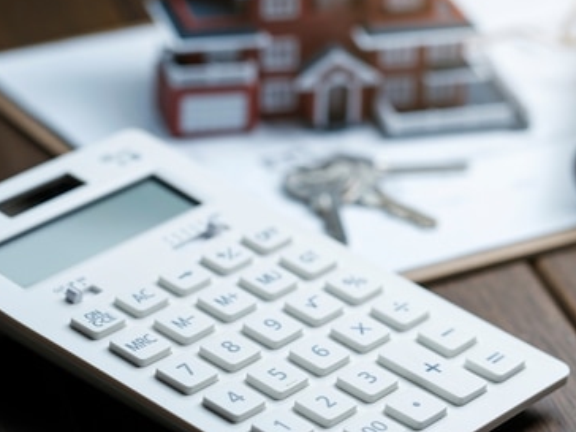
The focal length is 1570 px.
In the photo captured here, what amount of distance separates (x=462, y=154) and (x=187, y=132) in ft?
0.46

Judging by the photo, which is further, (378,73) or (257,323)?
(378,73)

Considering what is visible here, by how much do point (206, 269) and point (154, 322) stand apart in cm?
4

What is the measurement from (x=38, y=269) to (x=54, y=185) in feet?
0.20

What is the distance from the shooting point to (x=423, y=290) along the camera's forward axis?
2.01ft

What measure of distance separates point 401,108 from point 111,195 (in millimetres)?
215

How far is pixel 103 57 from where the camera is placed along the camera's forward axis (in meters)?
0.88

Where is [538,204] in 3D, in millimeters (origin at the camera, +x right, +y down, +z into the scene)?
(118, -5, 739)

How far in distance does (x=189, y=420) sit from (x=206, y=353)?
0.03m

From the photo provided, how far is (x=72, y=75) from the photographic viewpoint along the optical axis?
0.86 meters

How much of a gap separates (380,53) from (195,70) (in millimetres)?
96

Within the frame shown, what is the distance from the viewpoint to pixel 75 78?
853 mm

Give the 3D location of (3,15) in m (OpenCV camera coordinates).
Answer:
(-0.16, -0.12, 0.91)

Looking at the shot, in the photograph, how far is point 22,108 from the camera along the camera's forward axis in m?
0.82

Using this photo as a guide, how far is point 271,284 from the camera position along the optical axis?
2.00 feet

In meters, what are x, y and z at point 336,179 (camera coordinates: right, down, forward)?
(0.02, -0.02, 0.75)

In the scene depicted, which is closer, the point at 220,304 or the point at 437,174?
the point at 220,304

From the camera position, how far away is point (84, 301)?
597 millimetres

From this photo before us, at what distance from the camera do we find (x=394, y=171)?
0.76 metres

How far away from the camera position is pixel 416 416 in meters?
0.54

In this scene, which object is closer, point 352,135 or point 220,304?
point 220,304
